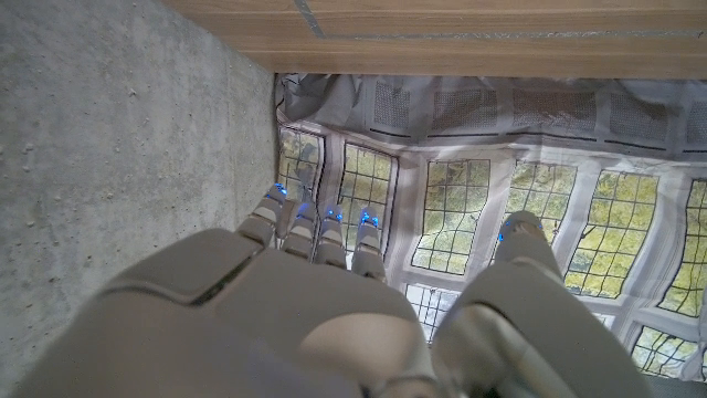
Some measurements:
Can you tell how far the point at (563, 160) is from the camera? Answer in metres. 0.646
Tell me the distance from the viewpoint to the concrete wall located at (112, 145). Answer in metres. 0.334
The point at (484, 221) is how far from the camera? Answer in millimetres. 705
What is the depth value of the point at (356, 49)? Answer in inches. 20.8
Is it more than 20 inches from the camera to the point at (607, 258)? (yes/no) Yes
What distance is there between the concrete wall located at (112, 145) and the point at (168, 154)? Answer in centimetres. 8.7
